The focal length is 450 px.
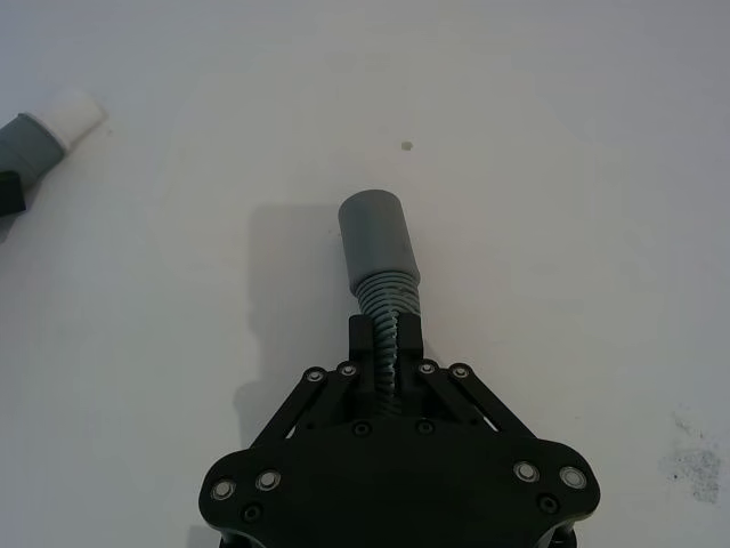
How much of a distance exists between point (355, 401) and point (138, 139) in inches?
6.93

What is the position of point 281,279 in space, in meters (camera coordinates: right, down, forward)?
(-0.037, 0.002, 0.193)

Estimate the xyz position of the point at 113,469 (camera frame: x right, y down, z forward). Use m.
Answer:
(-0.095, 0.073, 0.166)

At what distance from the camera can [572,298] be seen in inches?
7.39

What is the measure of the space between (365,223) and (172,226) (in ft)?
0.30

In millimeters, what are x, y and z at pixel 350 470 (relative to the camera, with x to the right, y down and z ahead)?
(-4, 48, 108)

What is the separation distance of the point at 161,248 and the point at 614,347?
198mm

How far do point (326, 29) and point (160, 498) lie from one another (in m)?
0.25

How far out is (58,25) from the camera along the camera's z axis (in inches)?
10.41

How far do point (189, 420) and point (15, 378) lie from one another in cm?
7.6

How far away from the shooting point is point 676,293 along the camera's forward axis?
189 millimetres

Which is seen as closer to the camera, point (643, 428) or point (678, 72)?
point (643, 428)

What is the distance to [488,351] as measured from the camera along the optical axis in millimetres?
178

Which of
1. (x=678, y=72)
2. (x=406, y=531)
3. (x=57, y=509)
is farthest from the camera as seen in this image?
(x=678, y=72)

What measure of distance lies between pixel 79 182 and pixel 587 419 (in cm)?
25.1

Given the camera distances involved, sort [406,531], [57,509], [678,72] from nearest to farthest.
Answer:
[406,531] < [57,509] < [678,72]

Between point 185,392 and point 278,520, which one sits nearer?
point 278,520

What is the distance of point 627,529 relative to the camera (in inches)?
5.99

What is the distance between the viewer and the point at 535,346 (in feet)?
0.59

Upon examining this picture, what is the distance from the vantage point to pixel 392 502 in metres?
0.10

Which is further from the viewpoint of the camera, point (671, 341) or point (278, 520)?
point (671, 341)

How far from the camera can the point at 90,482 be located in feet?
0.54

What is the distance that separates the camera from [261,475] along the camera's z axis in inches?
4.21
